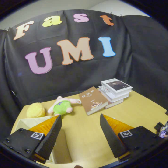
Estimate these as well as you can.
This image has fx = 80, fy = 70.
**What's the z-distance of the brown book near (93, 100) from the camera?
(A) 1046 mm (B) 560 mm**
B

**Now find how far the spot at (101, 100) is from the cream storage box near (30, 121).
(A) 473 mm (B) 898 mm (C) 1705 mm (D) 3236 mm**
A

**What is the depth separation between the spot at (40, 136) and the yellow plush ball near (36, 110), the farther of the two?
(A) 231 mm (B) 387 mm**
B

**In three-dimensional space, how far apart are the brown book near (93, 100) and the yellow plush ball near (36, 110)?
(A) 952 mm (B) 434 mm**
B

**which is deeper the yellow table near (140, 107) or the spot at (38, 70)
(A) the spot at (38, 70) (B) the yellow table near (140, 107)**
A

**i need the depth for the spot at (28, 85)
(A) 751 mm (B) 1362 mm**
A

